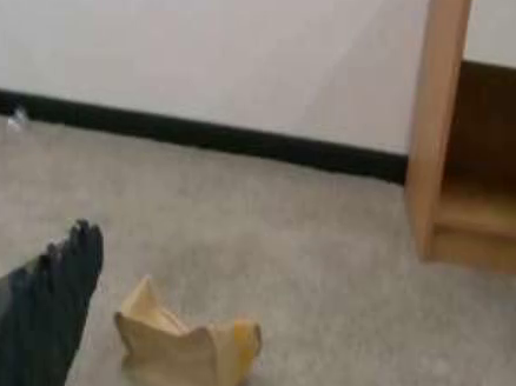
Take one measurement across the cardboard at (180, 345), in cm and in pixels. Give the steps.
Actual size ≈ 17.0 cm
Endpoints: (114, 318), (250, 374)
Apparent size = √((250 - 114)² + (374 - 318)²) = 147 px
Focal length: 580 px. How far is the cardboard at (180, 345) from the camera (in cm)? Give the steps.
Depth = focal length · actual size / apparent size = 580 · 17.0 / 147 = 67.1 cm
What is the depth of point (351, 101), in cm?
131.2
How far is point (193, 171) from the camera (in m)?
1.270
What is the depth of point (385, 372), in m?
0.797
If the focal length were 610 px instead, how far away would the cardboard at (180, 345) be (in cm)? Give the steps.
Depth = focal length · actual size / apparent size = 610 · 17.0 / 147 = 70.5 cm
